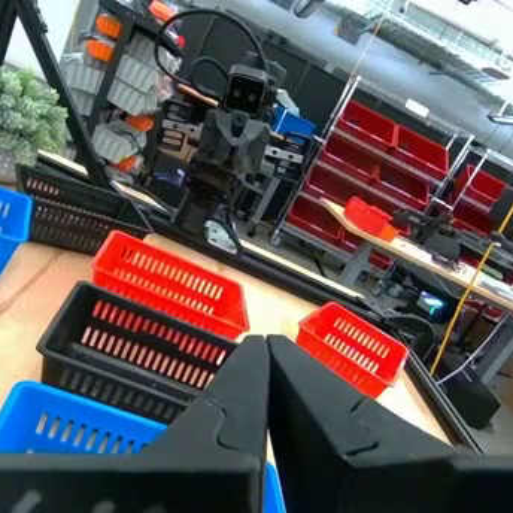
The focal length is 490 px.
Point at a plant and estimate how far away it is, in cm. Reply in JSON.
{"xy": [3, 111], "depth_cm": 57.3}
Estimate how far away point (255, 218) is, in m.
4.564
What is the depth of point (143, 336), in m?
0.397
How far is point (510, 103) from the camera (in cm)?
439.0
